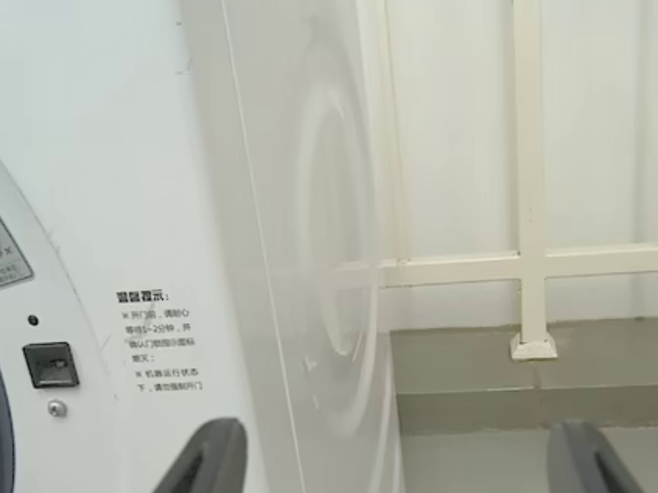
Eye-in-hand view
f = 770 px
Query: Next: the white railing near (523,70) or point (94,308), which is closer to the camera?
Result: It looks like point (94,308) is nearer.
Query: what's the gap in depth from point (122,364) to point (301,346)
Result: It's 83 mm deeper.
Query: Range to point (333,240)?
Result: Maybe 519 mm.
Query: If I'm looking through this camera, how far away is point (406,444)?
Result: Roughly 1193 mm from the viewpoint.
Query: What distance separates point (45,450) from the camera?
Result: The camera is 375 mm from point (45,450).
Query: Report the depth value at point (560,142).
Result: Its depth is about 1292 mm.
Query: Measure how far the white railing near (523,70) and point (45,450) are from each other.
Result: Looks like 936 mm.
